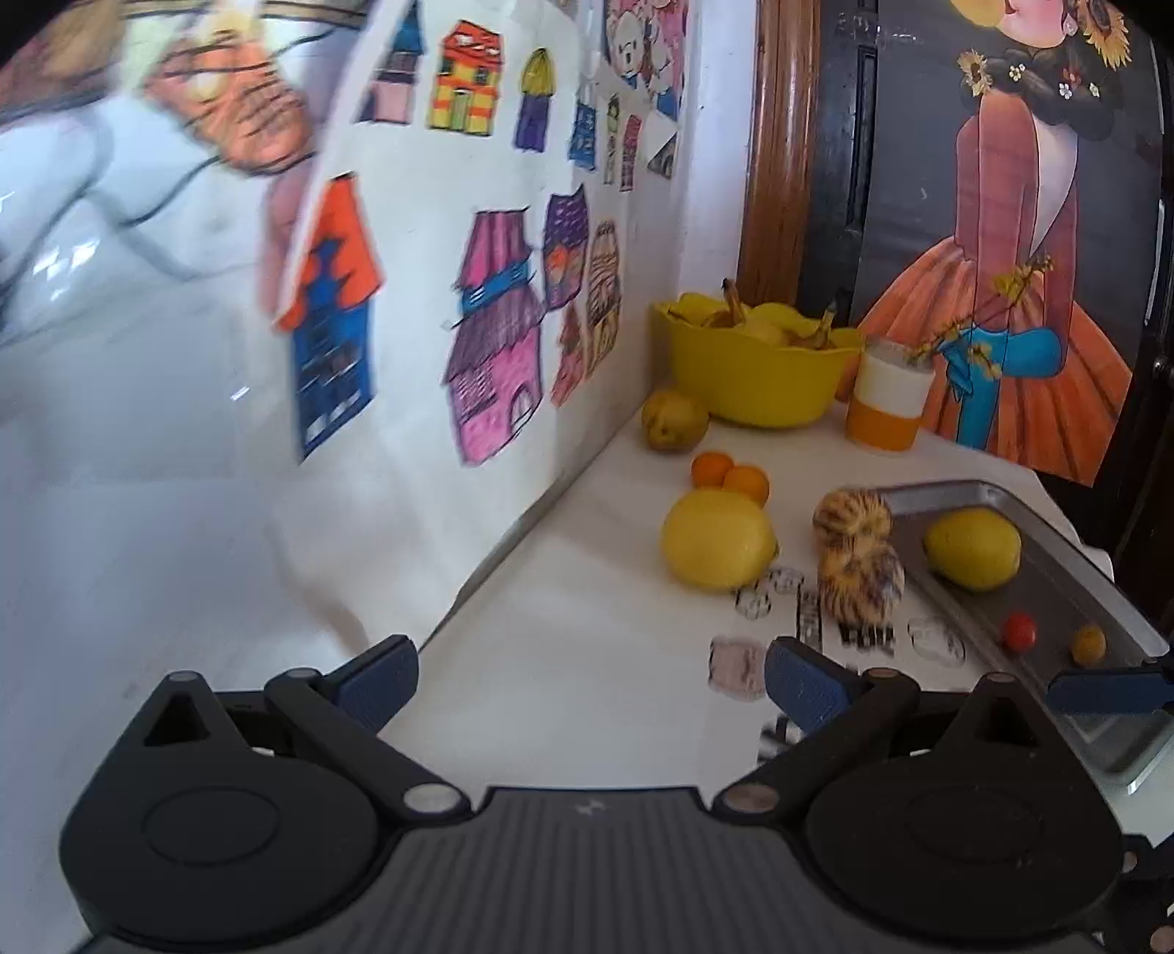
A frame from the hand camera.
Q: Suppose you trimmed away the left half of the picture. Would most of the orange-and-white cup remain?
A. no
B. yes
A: B.
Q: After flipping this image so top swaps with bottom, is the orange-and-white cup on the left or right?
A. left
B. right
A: B.
